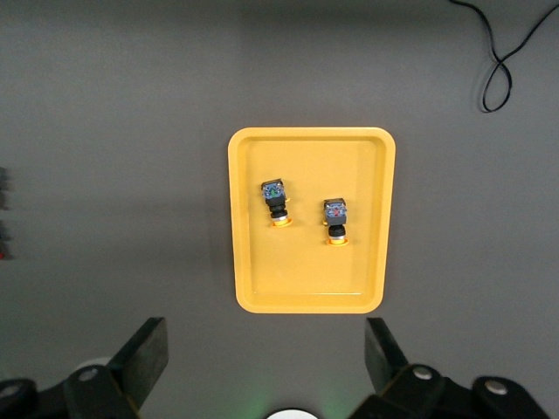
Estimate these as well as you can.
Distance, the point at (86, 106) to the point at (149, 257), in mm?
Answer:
approx 281mm
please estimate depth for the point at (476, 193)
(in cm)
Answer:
Close to 57.6cm.
